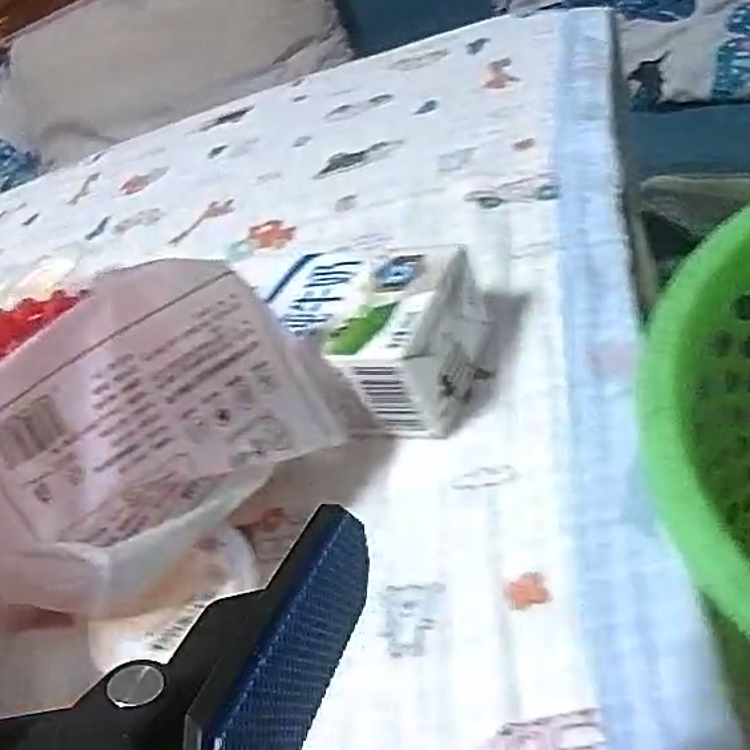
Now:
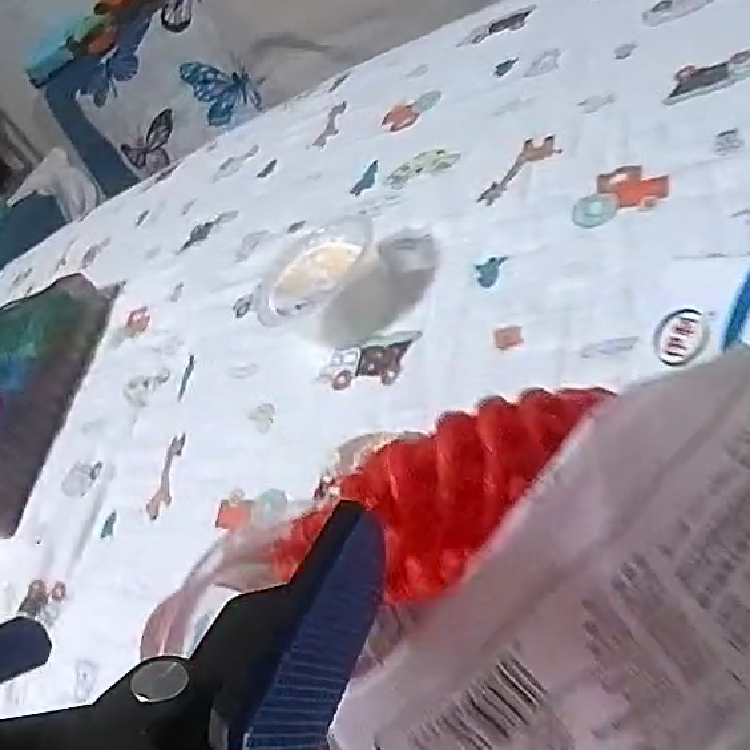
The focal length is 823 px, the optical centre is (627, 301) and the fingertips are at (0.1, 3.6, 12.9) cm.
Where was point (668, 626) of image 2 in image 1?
[142, 406]
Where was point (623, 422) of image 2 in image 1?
[128, 280]
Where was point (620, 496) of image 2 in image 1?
[121, 320]
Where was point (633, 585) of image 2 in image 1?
[122, 371]
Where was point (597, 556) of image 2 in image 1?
[101, 348]
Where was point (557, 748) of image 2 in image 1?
[75, 476]
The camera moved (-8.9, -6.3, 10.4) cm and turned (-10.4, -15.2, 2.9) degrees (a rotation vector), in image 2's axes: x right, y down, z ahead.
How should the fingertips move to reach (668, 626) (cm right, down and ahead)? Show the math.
In image 1: (142, 406)
Lens distortion: significant, but it mostly cancels in the depth
Corrected for the turn = (142, 406) rotated by (10.4, 15.2, -2.9) degrees = (406, 269)
Parallax in y = 269 - 626 = -357 px
Pixels from centre = 269 - 301 = -32 px
Depth = (focal length × move down - pixels from centre × move ahead) / parallax = (823 × (-6.3) - (-32) × 10.4) / (-357) = (-5184.9 - (-332.8)) / (-357) = -4852.1 / (-357) = 13.6 cm
Right of the camera ≈ 0.7 cm
Down from the camera ≈ 5.7 cm
Offset = (right, down, depth) - fingertips = (0.7, 5.7, 13.6) - (0.1, 3.6, 12.9) = (0.6, 2.1, 0.7) cm
Between the fingers? no
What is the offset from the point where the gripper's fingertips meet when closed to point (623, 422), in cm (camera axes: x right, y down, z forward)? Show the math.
In image 1: (128, 280)
Lens distortion: significant, but it mostly cancels in the depth
Corrected for the turn = (128, 280) rotated by (10.4, 15.2, -2.9) degrees = (381, 156)
Parallax in y = 156 - 422 = -266 px
Pixels from centre = 156 - 301 = -145 px
Depth = (focal length × move down - pixels from centre × move ahead) / parallax = (823 × (-6.3) - (-145) × 10.4) / (-266) = (-5184.9 - (-1508)) / (-266) = -3676.9 / (-266) = 13.8 cm
Right of the camera = (x - centre x) × depth / focal length = (623 - 627) × 13.8 / 823 = -0.1 cm
Down from the camera = (y - centre y) × depth / focal length = (422 - 301) × 13.8 / 823 = 2.0 cm
Offset = (right, down, depth) - fingertips = (-0.1, 2.0, 13.8) - (0.1, 3.6, 12.9) = (-0.2, -1.6, 0.9) cm
Between the fingers? maybe
